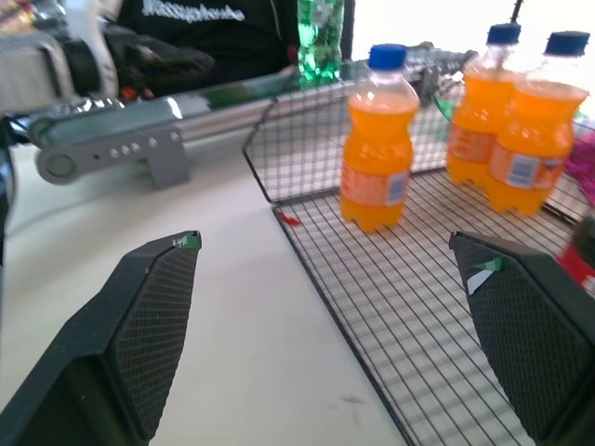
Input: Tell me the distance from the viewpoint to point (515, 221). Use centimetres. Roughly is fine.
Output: approximately 34 cm
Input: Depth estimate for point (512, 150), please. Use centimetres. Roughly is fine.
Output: approximately 33 cm
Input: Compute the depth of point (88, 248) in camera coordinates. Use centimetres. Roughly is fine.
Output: approximately 34 cm
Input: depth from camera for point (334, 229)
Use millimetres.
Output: approximately 346 mm
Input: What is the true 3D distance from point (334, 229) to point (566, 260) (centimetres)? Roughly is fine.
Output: approximately 19 cm
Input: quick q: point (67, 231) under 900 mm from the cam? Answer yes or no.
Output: yes
